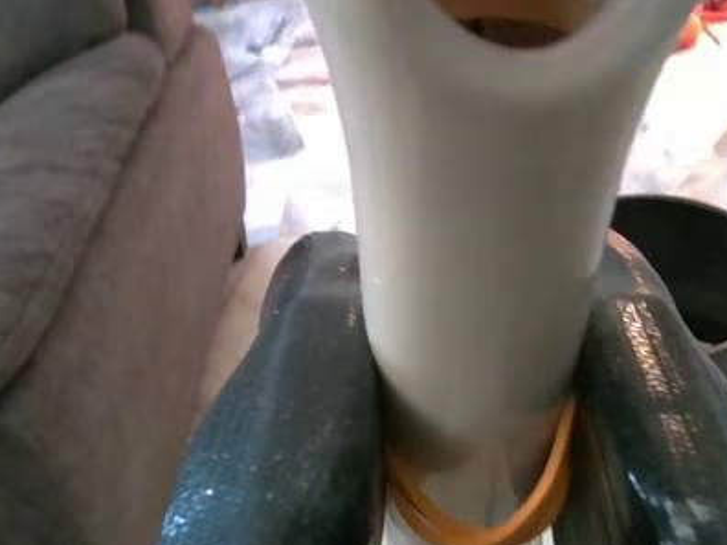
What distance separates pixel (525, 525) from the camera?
7.3 cm
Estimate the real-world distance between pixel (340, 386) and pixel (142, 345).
84.9 cm
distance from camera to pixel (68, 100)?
89.5 cm
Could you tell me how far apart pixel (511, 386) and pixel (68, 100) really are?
93.0 cm
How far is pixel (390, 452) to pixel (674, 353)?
2.9 cm
